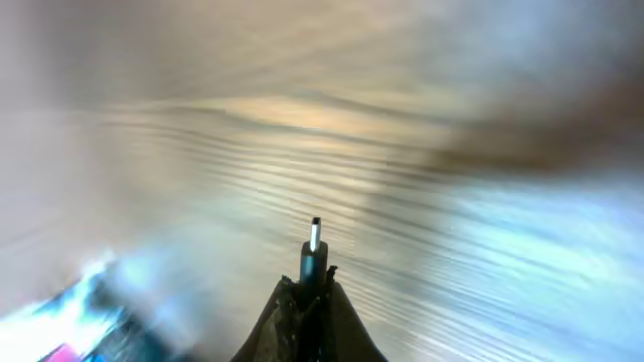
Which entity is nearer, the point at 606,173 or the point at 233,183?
the point at 606,173

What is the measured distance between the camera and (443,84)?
0.093 meters

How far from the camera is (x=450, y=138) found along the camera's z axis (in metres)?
0.099

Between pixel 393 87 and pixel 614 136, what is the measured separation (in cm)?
5.6

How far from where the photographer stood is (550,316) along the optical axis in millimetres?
102

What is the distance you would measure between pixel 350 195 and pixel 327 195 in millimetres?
13

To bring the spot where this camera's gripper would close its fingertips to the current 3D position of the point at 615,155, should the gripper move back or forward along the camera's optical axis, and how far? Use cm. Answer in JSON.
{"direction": "back", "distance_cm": 2.0}

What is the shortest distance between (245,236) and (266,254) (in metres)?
0.021

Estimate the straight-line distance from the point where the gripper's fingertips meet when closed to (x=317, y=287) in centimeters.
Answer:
1.3

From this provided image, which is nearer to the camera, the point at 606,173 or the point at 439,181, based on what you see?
the point at 606,173

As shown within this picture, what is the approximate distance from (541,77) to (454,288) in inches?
3.13

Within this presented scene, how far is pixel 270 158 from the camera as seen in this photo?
0.163 metres

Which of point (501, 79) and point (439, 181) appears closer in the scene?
point (501, 79)

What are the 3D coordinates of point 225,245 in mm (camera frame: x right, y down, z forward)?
(-71, 51, 248)

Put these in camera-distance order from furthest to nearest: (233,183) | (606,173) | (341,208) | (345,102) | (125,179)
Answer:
(125,179)
(233,183)
(341,208)
(345,102)
(606,173)

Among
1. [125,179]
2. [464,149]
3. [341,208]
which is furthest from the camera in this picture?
[125,179]

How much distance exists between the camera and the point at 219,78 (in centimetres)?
16.2

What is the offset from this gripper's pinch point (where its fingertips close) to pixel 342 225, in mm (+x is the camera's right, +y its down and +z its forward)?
(11, -14, 54)

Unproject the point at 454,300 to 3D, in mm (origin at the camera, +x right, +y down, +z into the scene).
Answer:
(52, 47, 125)

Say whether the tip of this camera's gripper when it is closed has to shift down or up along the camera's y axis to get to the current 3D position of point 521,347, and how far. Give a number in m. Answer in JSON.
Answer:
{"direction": "down", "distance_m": 0.025}

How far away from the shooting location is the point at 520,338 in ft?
0.372

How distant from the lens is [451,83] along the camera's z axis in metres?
0.091

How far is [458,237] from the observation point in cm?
11.2

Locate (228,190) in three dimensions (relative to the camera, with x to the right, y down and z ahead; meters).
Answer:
(-0.057, 0.007, 0.208)

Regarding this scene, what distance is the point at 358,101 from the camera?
0.114 meters

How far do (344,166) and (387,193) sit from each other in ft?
0.068

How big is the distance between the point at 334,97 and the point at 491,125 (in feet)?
0.177
